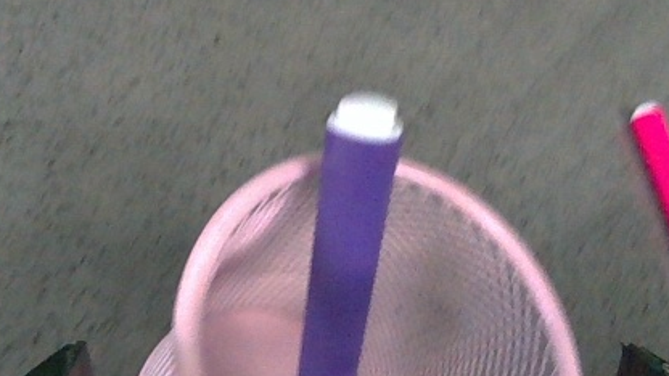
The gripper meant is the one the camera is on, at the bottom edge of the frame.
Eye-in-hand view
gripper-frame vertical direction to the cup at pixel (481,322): down
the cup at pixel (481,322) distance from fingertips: 6.5 cm
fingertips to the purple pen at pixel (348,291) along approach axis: 3.3 cm
